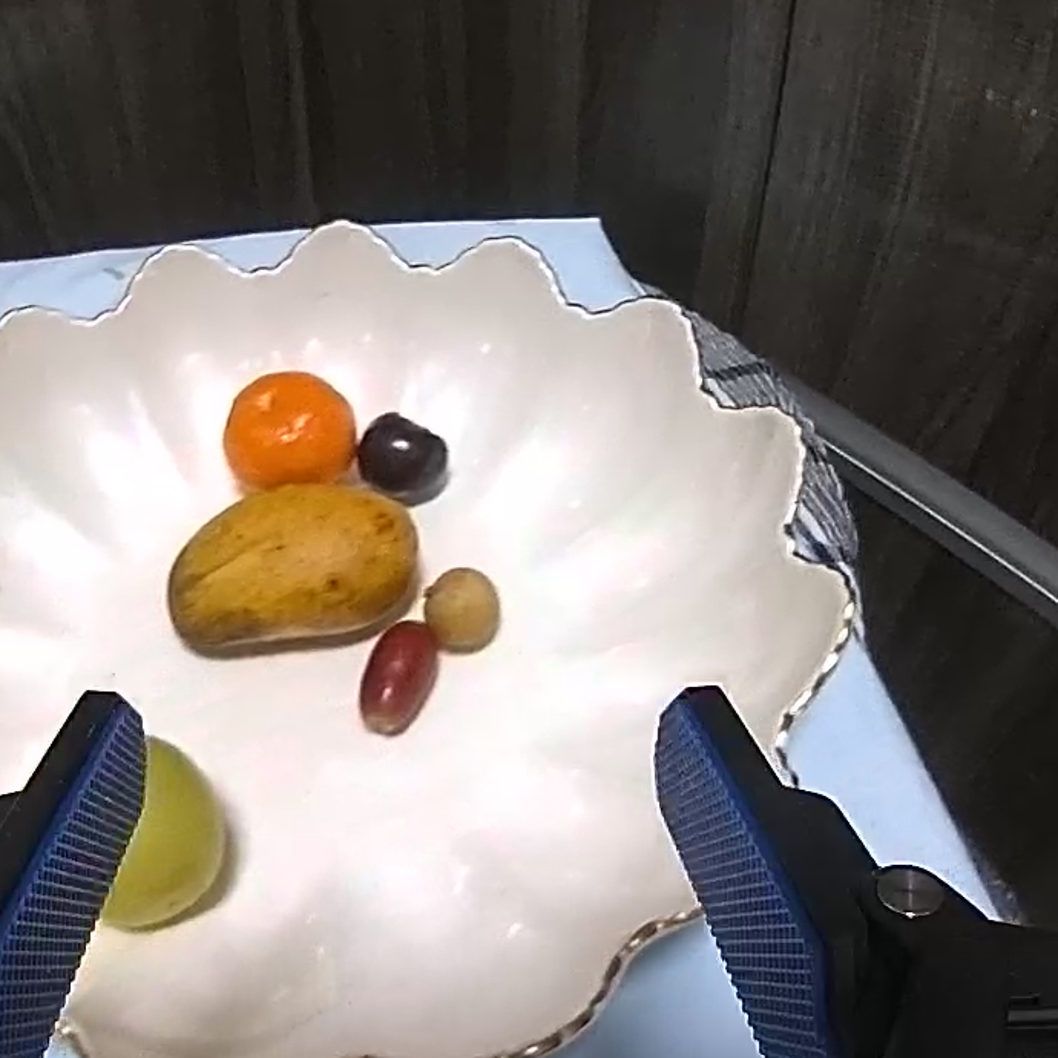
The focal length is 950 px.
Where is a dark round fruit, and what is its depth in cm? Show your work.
Pixel: (405, 459)
Edges: (360, 438), (443, 482)
Span in the image = sqrt((443 - 360)^2 + (482 - 438)^2) = 94 px
True span ≈ 3.1 cm
Depth = focal length * true span / span in the image = 950 * 3.1 / 94 = 31.3 cm
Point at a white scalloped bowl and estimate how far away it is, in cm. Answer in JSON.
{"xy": [440, 896], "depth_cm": 21.7}
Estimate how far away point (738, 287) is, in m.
0.440
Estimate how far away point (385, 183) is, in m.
0.641
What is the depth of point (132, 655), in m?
0.279
